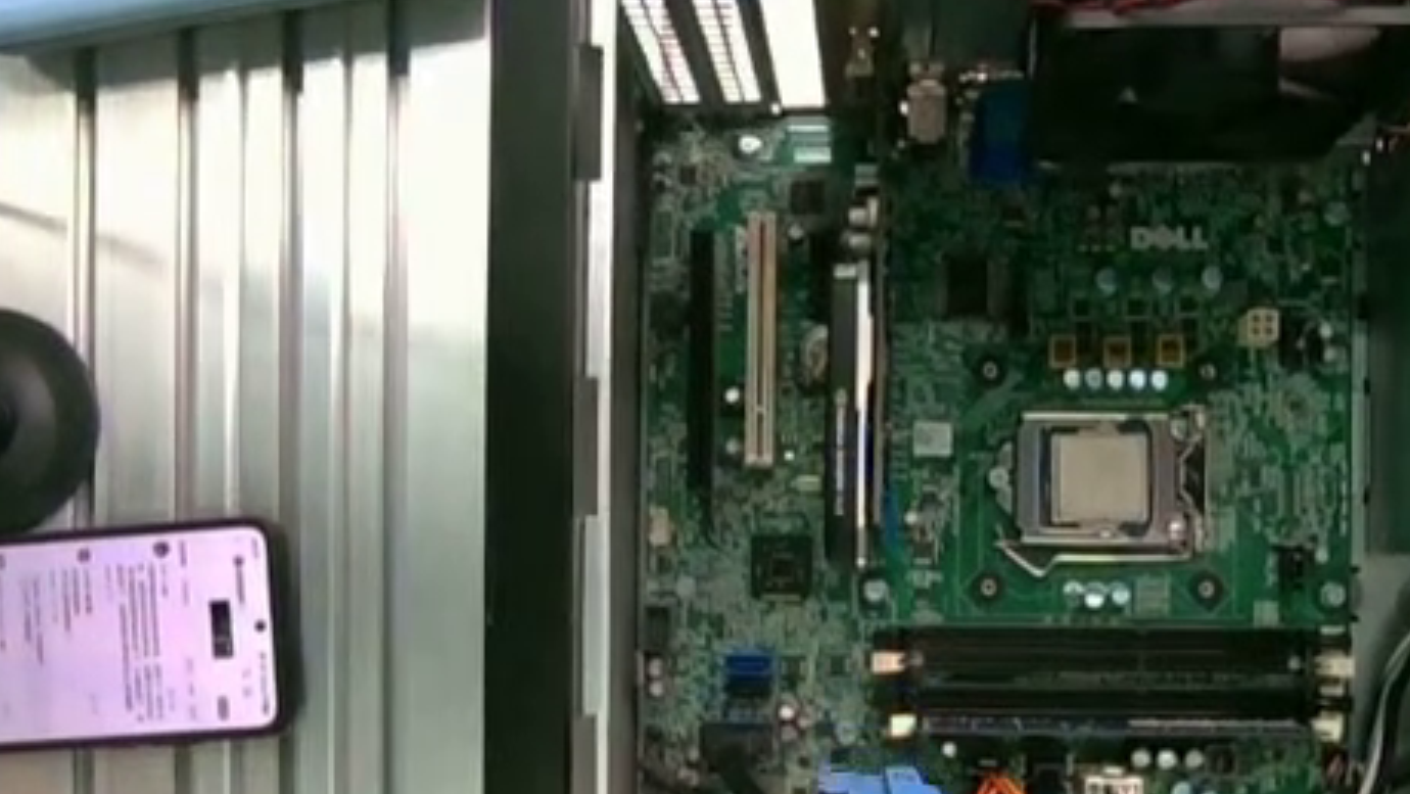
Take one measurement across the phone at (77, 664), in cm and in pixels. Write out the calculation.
True span ≈ 7.8 cm
Endpoints: (66, 533), (84, 747)
Span in the image = √((84 - 66)² + (747 - 533)²) = 215 px
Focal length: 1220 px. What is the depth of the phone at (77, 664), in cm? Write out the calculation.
Distance from the camera = focal length · true span / span in the image = 1220 · 7.8 / 215 = 44.3 cm
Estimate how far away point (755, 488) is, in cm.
42.1
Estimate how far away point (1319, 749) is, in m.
0.416
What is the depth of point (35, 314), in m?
0.452
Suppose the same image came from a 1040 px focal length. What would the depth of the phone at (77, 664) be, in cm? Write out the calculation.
Distance from the camera = focal length · true span / span in the image = 1040 · 7.8 / 215 = 37.7 cm
